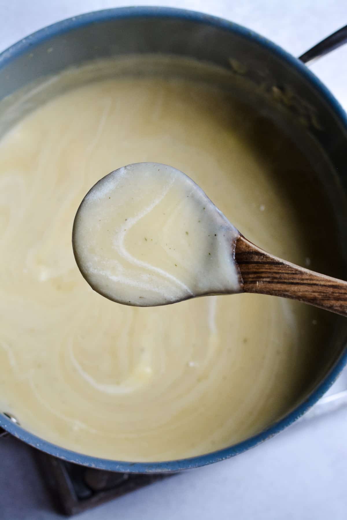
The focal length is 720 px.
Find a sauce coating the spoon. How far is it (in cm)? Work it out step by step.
Pixel: (154, 237)
Edges: (77, 213), (236, 267)
Apparent size = √((236 − 77)² + (267 − 213)²) = 168 px
Real size ≈ 7.3 cm
Distance = focal length × real size / apparent size = 720 × 7.3 / 168 = 31.3 cm
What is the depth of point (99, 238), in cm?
31.2
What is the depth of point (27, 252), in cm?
38.1
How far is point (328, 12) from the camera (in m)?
0.38
